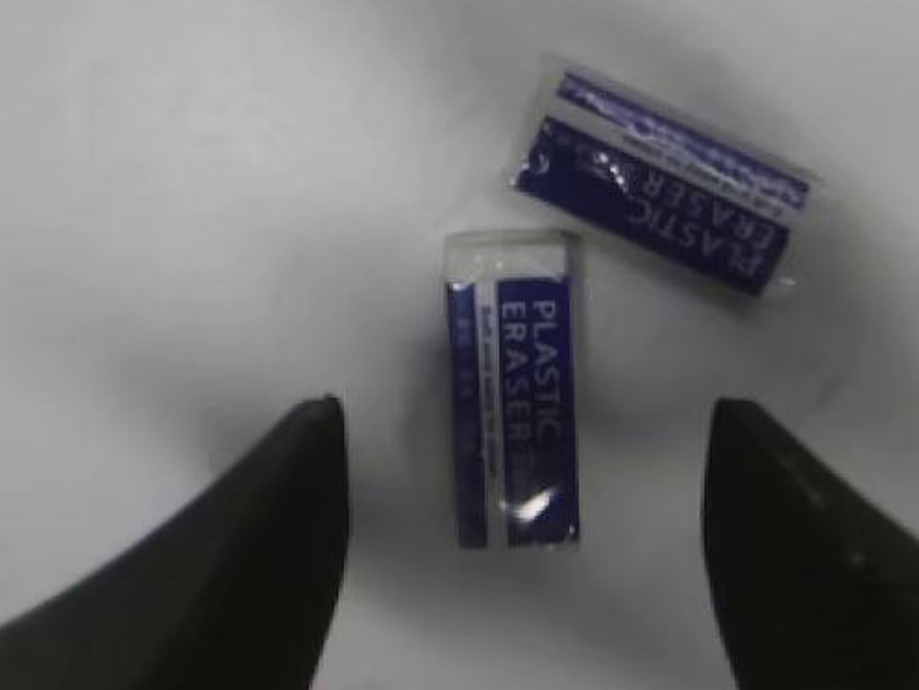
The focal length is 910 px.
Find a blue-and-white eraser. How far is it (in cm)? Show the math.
Location: (511, 291)
Edge pixels: (508, 234), (518, 546)
Size in pixels = sqrt((518 - 508)**2 + (546 - 234)**2) = 312 px
Physical size ~ 5.1 cm
Depth = focal length * physical size / size in pixels = 910 * 5.1 / 312 = 14.9 cm
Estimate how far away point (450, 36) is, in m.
0.15
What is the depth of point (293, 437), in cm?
10.3
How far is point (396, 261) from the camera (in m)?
0.15
